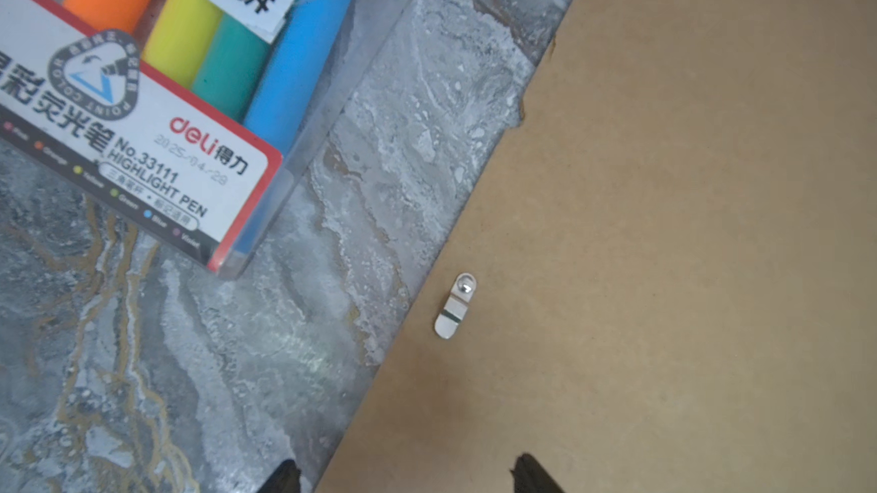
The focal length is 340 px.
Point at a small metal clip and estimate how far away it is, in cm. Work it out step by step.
Pixel: (451, 316)
Endpoints: (441, 337), (471, 275)
Size in pixels = √((471 − 441)² + (337 − 275)²) = 69 px
Real size ≈ 2.4 cm
Depth = focal length × real size / size in pixels = 340 × 2.4 / 69 = 11.8 cm
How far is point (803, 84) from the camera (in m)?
0.147
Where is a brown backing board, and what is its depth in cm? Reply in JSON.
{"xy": [672, 350], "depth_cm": 13.3}
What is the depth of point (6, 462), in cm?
10.5
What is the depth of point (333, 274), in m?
0.120
